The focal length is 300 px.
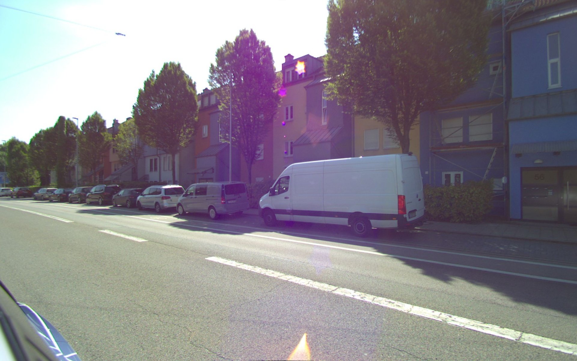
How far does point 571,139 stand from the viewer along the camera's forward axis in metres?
10.7

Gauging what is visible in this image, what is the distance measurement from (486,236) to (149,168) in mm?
35899

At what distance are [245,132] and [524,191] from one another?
16285 millimetres

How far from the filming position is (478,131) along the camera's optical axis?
1479 centimetres

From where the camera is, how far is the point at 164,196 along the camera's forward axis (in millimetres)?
18891

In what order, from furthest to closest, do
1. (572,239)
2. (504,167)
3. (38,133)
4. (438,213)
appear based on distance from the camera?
(38,133)
(504,167)
(438,213)
(572,239)

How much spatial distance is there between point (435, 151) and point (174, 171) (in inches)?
879

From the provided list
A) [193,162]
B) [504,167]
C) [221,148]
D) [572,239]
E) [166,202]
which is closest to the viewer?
[572,239]

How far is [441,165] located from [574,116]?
5.70 m

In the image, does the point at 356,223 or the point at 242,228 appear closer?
the point at 356,223

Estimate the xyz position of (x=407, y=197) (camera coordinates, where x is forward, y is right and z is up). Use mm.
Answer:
(8857, 3664, -528)

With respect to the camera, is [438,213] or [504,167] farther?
[504,167]

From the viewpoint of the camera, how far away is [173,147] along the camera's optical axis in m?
26.5

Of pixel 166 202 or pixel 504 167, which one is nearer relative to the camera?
pixel 504 167

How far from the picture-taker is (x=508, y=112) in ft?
45.9

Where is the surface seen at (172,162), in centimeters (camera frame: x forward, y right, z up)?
(3323, -1240, 185)

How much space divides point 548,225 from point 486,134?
214 inches

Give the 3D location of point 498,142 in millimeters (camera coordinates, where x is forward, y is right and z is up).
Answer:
(13454, 9612, 1606)

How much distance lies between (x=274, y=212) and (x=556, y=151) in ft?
35.3

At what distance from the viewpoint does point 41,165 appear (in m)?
49.7

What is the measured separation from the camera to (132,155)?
37984mm

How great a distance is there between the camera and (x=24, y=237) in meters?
8.76

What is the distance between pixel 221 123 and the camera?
26.7 m
